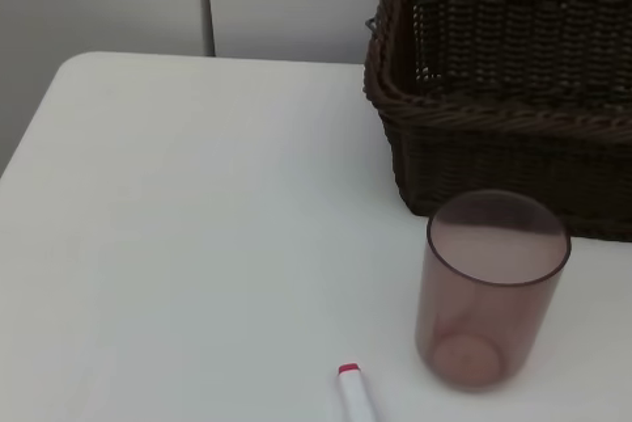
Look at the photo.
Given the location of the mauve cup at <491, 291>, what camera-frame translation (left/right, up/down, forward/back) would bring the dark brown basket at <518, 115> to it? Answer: left 3.2 cm, down 9.2 cm, back 6.8 cm
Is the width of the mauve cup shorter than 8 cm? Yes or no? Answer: yes
